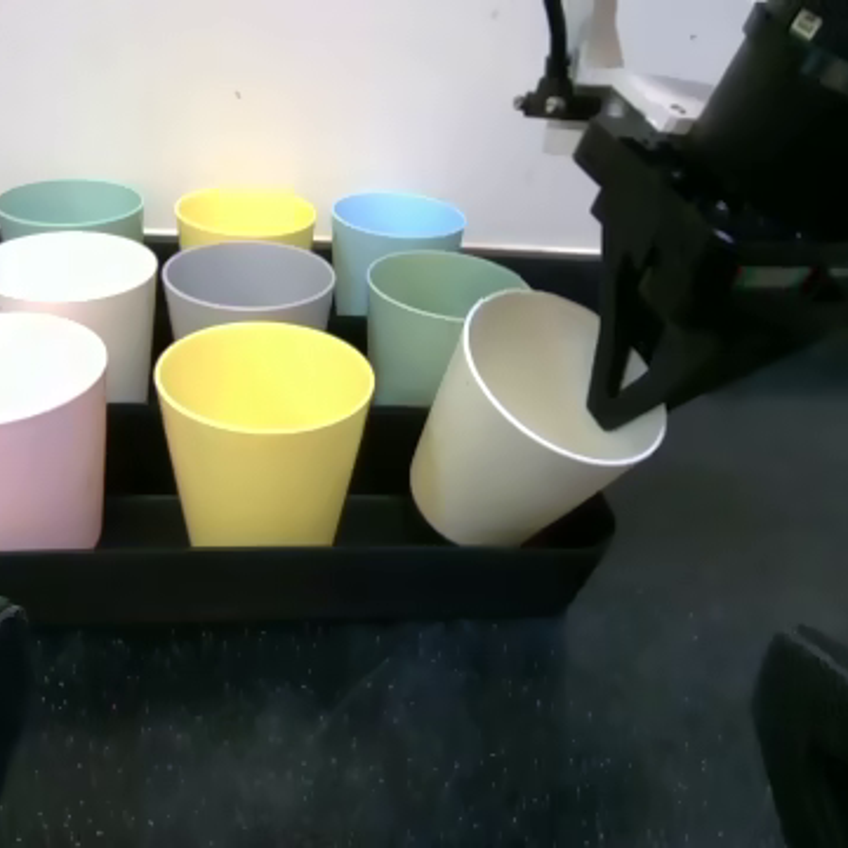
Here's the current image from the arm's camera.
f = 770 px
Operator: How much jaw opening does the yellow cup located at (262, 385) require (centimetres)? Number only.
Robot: 6.5
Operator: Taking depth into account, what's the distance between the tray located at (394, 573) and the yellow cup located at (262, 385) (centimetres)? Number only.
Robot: 9.0
